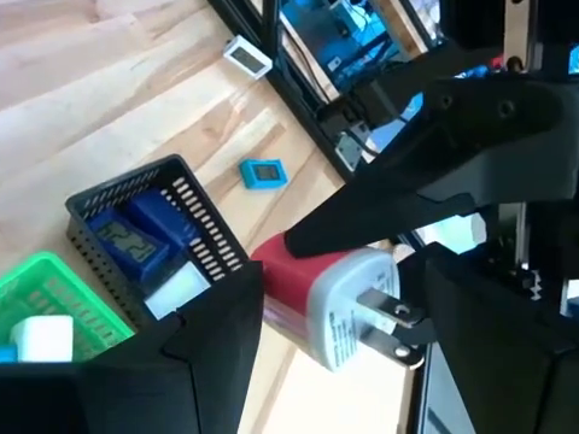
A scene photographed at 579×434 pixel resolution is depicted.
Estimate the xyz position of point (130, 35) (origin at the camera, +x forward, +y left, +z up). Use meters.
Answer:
(0.444, 0.175, 0.201)

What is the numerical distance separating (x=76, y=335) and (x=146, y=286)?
0.201ft

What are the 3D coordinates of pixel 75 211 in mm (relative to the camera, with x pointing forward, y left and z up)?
(277, 145, 4)

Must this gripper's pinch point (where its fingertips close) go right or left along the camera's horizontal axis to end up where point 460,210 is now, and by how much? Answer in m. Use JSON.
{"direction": "right", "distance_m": 0.029}

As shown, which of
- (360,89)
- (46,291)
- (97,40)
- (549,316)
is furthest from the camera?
(360,89)

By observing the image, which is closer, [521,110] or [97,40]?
[521,110]

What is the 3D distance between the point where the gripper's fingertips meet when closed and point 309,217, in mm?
22

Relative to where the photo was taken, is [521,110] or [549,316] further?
[521,110]

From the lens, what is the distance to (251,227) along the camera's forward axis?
1.541 ft

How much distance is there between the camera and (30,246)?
0.987 feet

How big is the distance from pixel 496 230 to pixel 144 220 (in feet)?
0.95

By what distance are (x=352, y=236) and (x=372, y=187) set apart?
17 mm

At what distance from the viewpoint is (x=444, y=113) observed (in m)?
0.12

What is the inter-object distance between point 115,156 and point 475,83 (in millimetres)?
343

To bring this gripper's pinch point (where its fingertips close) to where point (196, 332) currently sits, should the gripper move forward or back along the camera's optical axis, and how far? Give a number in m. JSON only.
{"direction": "back", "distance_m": 0.041}

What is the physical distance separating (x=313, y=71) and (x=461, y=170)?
25.73 inches

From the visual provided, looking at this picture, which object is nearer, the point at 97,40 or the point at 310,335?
the point at 310,335

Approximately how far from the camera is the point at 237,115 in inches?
20.74

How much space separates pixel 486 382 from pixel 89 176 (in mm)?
355

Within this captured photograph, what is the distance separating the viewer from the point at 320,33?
2.36 m

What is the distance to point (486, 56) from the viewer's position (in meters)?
0.43

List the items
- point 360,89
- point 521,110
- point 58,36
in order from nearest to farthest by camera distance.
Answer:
point 521,110 < point 58,36 < point 360,89

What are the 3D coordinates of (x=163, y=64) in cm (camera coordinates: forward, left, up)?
(46.3, 14.5, 17.6)

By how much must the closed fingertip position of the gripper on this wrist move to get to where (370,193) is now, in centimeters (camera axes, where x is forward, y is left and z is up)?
(0.2, -0.5, 2.4)

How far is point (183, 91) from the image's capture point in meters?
0.47

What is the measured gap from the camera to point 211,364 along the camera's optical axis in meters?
0.07

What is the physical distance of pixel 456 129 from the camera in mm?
121
